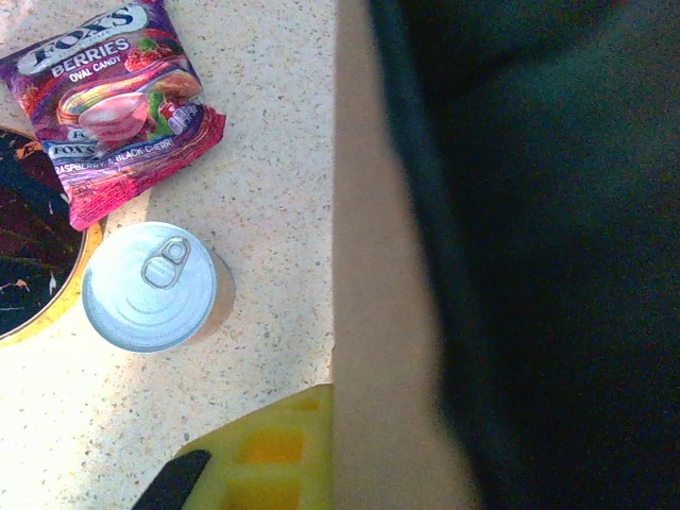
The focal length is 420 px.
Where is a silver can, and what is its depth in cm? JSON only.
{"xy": [149, 288], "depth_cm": 23.5}
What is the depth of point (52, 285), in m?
0.267
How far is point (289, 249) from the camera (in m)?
0.307
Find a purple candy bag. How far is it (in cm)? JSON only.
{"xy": [112, 106], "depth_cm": 28.1}
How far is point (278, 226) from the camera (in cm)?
30.9
